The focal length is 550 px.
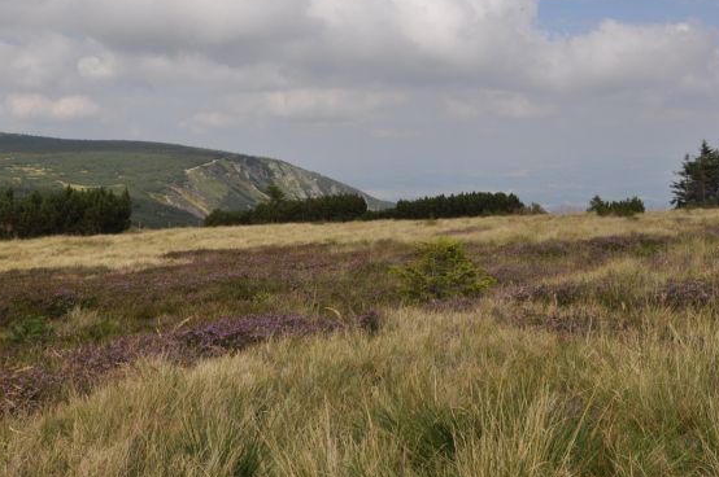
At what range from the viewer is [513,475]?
2.11 m

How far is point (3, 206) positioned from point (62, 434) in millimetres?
68987

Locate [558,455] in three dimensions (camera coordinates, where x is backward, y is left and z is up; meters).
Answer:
(-2.55, -0.92, -1.01)

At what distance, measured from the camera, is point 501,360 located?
4.57 m

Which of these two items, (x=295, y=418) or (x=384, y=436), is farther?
(x=295, y=418)

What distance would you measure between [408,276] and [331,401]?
302 inches

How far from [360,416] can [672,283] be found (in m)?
6.79

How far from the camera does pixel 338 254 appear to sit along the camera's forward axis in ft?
75.9

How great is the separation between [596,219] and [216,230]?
101ft

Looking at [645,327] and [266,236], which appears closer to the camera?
[645,327]

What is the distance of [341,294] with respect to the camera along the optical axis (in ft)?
42.9

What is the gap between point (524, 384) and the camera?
11.6 feet

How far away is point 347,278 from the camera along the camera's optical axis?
1601cm

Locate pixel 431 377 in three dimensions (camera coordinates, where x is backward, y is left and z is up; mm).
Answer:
(-3716, -487, -946)

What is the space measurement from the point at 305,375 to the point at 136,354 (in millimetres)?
2992

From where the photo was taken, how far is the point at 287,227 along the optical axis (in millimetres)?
48395

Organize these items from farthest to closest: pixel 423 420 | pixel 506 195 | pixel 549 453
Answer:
pixel 506 195 → pixel 423 420 → pixel 549 453

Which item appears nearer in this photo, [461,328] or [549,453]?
[549,453]

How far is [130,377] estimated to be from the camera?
16.0 feet

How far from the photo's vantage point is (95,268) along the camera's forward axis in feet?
74.1

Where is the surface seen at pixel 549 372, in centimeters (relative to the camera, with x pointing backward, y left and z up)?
(-380, -131, -93)

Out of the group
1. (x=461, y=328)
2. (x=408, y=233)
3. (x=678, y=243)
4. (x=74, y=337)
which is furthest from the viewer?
(x=408, y=233)

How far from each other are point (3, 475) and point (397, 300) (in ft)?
31.4
